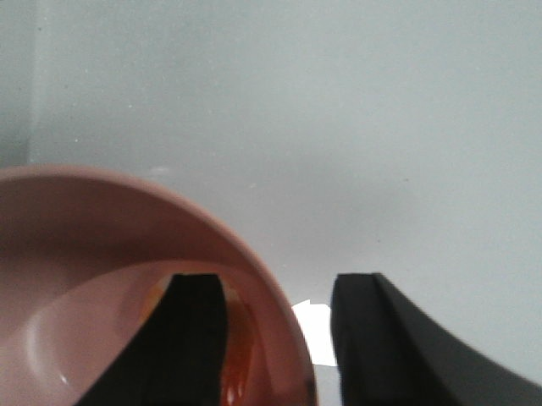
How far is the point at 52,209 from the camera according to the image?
0.421 feet

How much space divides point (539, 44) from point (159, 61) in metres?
0.15

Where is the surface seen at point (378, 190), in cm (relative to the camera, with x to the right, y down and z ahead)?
(4.5, -0.1, 17.0)

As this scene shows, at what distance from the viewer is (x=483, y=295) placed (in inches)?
6.80

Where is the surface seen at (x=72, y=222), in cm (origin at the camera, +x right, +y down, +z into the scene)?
(-6.4, 1.0, 13.7)

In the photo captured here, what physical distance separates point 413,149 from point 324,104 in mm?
40

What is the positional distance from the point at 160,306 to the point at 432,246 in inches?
4.62

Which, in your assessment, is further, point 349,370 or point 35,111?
point 35,111

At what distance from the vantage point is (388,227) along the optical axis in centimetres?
17.1

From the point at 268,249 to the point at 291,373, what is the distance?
49 millimetres

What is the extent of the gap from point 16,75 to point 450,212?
18.1 cm

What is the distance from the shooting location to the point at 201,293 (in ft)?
0.35

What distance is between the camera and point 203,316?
0.325 feet

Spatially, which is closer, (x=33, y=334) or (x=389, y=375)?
(x=389, y=375)

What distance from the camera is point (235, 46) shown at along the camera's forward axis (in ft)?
0.55

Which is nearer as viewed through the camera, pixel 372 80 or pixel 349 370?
pixel 349 370

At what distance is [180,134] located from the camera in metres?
0.17

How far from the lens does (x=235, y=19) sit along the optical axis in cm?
16.6

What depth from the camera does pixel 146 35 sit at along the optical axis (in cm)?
16.5

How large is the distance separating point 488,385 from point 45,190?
0.12m

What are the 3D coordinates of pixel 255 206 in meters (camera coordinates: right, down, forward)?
(-0.005, 0.006, 0.169)
